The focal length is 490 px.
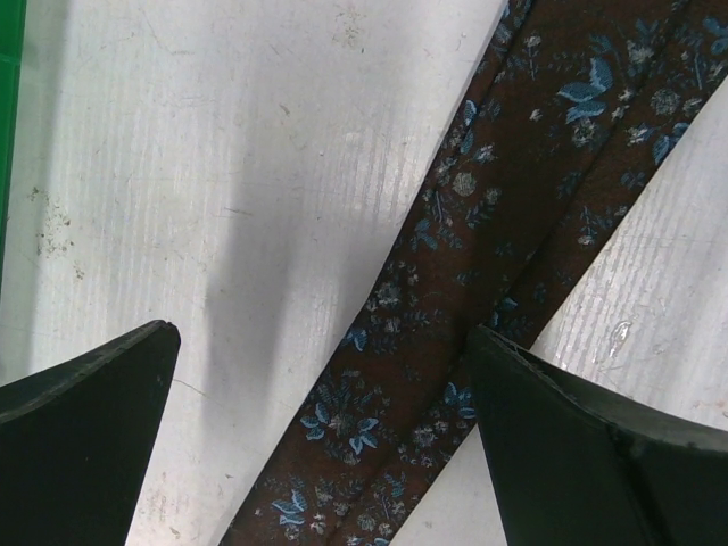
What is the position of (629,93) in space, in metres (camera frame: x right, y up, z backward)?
(0.069, 0.047, -0.132)

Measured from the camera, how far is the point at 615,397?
3.63 inches

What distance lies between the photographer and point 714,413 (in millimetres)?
147

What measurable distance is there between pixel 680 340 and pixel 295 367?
0.118m

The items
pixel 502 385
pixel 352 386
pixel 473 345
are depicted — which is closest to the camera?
pixel 502 385

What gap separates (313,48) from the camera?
0.147 meters

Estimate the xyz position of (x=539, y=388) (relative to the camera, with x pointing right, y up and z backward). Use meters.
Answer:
(0.034, -0.022, -0.097)

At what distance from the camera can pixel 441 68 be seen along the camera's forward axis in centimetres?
14.2

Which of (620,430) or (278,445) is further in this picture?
(278,445)

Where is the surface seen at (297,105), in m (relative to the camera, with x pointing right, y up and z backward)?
(-0.021, 0.052, -0.151)

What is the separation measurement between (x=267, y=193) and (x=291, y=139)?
0.75 inches

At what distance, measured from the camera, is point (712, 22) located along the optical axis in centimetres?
12.8

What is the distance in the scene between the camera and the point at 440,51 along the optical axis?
14.1 cm

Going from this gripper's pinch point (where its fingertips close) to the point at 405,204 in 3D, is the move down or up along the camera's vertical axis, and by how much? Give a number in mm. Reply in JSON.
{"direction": "up", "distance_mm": 40}

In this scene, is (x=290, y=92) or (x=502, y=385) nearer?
(x=502, y=385)

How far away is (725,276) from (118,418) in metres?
0.162

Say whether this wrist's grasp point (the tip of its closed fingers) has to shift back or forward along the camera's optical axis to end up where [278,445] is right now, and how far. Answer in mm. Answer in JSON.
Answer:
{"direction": "forward", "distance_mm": 26}

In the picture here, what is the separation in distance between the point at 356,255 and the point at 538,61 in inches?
2.92

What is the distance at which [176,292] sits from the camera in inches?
6.74

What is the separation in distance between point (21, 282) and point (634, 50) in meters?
0.218

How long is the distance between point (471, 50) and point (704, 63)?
0.058m

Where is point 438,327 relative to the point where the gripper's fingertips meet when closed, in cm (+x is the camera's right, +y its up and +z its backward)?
(3.7, 0.2, -0.5)

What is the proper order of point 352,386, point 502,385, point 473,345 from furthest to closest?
point 352,386, point 473,345, point 502,385

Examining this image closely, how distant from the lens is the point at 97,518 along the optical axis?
9.9cm

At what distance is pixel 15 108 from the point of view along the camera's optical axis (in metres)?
0.168

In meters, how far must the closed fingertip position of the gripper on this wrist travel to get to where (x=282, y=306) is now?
0.023

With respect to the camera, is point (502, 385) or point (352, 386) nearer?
point (502, 385)
